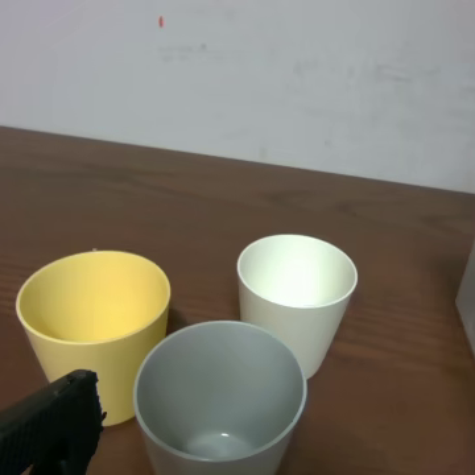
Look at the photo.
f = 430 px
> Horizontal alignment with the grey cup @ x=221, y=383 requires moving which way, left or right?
left
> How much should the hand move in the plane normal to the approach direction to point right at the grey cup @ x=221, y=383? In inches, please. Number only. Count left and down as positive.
1.7, 4.2
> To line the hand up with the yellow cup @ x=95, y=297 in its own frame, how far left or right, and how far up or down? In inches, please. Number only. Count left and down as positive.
5.0, 3.1
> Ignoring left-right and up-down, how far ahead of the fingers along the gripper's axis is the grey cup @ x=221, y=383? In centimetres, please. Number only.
10.9
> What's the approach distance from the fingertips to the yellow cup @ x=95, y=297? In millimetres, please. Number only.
154
